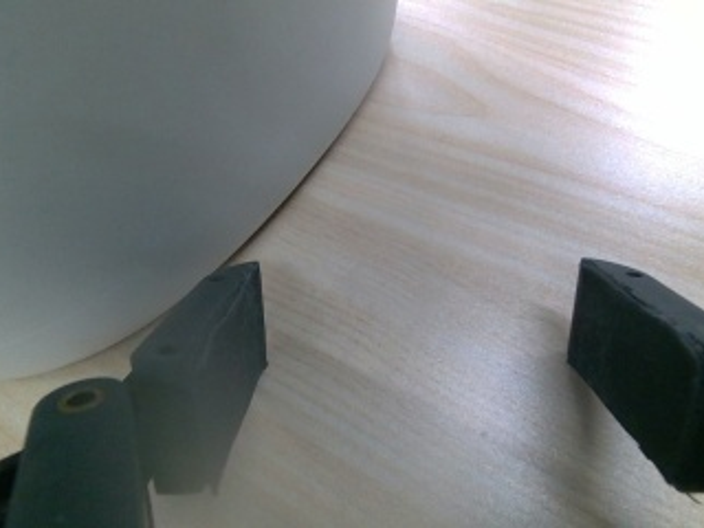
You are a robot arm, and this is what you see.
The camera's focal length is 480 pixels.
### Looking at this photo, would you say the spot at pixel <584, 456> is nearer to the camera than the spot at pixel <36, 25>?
No.

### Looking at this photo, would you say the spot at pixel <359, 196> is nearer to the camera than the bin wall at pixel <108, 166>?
No.

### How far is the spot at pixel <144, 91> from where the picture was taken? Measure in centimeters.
9.4 cm.

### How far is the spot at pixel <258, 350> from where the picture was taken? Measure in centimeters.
10.1 cm.

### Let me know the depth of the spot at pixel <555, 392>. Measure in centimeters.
10.4 cm.

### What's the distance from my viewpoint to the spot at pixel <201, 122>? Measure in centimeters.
10.6 cm.

